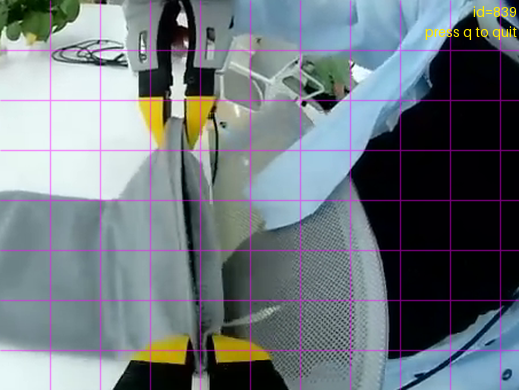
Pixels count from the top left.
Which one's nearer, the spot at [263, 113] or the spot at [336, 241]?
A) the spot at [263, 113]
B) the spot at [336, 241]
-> B) the spot at [336, 241]
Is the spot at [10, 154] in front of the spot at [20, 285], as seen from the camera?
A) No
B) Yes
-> A) No
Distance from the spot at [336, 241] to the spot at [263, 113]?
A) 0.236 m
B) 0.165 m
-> A) 0.236 m
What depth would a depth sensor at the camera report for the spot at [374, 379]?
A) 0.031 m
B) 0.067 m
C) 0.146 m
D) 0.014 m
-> C) 0.146 m
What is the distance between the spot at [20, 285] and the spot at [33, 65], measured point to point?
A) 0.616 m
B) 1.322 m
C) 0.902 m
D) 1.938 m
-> A) 0.616 m
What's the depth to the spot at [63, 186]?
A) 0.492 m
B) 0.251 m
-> B) 0.251 m
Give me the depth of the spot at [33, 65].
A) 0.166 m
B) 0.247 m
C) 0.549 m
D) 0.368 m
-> D) 0.368 m
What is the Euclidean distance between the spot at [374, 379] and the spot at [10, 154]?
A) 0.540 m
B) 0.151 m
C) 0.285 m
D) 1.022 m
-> A) 0.540 m
